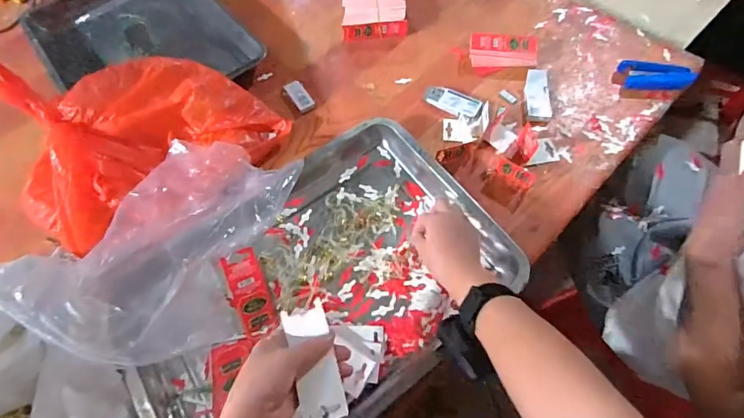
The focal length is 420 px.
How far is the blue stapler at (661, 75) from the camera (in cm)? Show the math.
Opposite edges: (614, 73), (696, 79)
Actual size ≈ 14.6 cm
Size in the image = √((696 − 614)² + (79 − 73)²) = 82 px
Depth = focal length × actual size / size in the image = 420 × 14.6 / 82 = 74.8 cm
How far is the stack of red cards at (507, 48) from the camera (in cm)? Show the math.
Opposite edges: (469, 50), (537, 50)
Actual size ≈ 12.9 cm
Size in the image = 537 − 469 = 68 px
Depth = focal length × actual size / size in the image = 420 × 12.9 / 68 = 79.7 cm
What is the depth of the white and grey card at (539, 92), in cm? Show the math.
Opposite edges: (534, 69), (540, 121)
Actual size ≈ 9.3 cm
Size in the image = √((540 − 534)² + (121 − 69)²) = 52 px
Depth = focal length × actual size / size in the image = 420 × 9.3 / 52 = 75.1 cm
